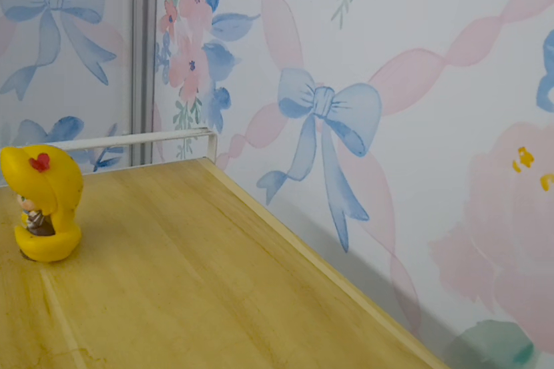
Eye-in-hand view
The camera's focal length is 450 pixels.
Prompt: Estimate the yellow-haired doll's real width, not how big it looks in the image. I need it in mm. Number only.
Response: 30

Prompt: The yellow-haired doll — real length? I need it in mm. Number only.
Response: 55

